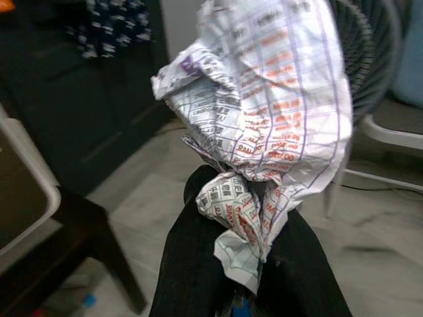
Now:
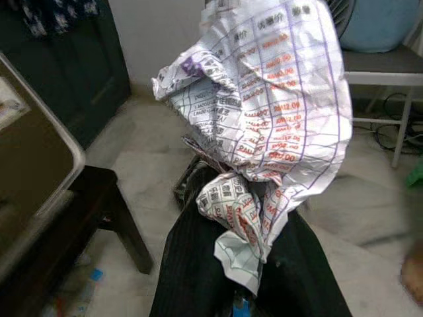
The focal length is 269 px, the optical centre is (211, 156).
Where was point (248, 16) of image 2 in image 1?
moved
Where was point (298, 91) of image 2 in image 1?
moved
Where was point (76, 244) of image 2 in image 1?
[40, 284]
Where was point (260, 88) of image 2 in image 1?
moved
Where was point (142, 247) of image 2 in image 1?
[132, 286]
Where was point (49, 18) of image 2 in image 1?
[99, 47]
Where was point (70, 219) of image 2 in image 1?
[42, 256]
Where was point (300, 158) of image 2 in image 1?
moved
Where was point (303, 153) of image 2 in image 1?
moved
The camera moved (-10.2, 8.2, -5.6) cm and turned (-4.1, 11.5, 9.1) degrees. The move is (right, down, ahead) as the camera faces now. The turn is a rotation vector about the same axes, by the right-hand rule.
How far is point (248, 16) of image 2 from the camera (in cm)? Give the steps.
Same point in image 1: it moved, so can't triangulate
Estimated depth ≈ 6.5 cm
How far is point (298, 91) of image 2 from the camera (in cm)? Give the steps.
Same point in image 1: it moved, so can't triangulate
Estimated depth ≈ 6.3 cm
